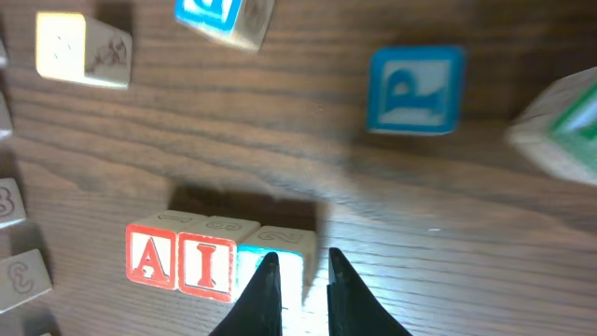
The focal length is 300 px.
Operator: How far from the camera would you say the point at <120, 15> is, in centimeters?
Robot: 17.1 centimeters
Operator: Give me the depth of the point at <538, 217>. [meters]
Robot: 0.127 meters
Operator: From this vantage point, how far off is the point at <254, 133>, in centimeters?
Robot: 15.7 centimeters
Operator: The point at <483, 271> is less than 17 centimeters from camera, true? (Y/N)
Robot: Y
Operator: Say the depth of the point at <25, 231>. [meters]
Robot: 0.207 meters
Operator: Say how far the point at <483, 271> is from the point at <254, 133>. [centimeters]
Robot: 12.6 centimeters
